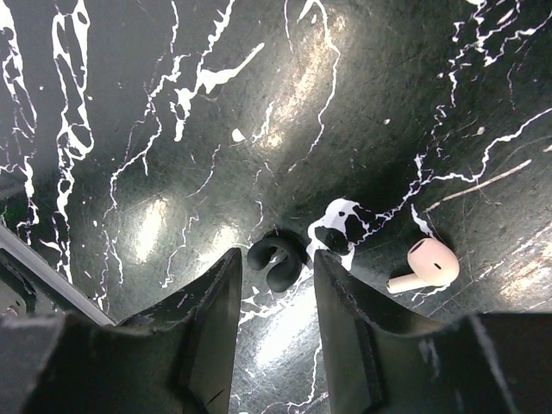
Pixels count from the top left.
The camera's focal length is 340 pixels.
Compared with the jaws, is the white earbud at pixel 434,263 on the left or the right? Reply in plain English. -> In this image, the white earbud at pixel 434,263 sits on the gripper's right.
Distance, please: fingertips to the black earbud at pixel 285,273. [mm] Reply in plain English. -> Measured from the fingertips, the black earbud at pixel 285,273 is 13 millimetres away.
